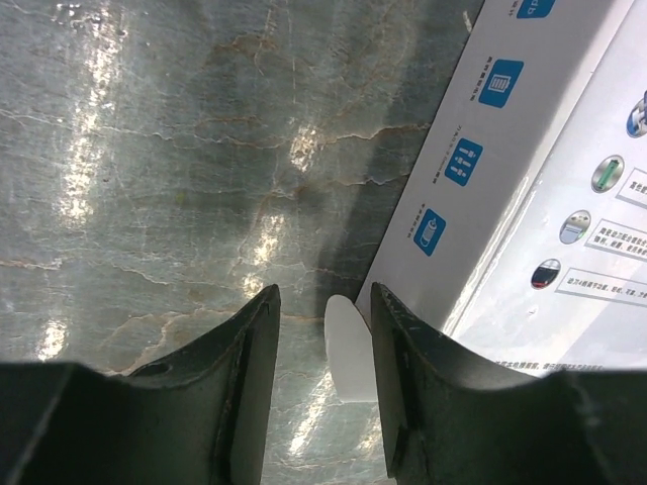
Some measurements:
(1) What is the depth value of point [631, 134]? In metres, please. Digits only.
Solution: 0.128
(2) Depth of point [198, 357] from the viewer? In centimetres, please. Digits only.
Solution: 8.3
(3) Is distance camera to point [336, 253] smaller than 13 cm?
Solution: no
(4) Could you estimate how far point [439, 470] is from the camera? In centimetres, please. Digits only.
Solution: 6.7
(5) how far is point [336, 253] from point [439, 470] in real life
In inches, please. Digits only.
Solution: 5.0
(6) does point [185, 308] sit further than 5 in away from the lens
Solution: yes
